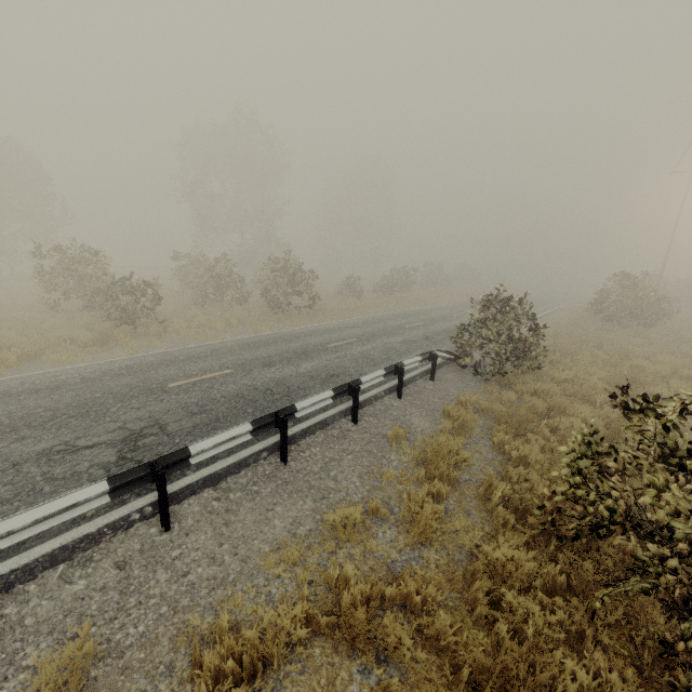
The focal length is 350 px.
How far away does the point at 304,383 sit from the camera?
30.2ft

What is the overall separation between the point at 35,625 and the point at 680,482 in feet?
20.4

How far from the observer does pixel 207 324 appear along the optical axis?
1736cm

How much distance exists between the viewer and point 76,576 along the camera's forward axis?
379 cm

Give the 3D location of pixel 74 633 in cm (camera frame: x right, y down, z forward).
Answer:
(-257, 271, 327)

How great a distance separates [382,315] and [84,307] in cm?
1529

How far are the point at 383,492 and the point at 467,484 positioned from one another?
1470mm

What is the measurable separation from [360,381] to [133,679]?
18.9 feet

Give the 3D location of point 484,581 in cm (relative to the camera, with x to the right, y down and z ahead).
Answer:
(153, 259, 381)

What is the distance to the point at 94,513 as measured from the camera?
451 centimetres

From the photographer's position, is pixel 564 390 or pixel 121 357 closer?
pixel 564 390

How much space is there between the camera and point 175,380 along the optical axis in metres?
8.88

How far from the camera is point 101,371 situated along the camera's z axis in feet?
30.8

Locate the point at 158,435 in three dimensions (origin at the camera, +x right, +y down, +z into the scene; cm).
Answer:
(-342, 163, 632)

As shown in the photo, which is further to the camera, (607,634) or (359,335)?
(359,335)

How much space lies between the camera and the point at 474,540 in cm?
443

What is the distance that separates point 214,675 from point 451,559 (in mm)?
2841

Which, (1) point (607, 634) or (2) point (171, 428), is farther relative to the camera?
(2) point (171, 428)

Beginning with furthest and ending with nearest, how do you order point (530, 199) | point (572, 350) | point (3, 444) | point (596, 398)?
point (530, 199) → point (572, 350) → point (596, 398) → point (3, 444)

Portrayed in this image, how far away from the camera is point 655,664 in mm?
3197

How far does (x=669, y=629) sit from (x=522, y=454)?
9.94 feet

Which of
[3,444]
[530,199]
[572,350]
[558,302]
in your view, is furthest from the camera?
[530,199]

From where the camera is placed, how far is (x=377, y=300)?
27406 mm
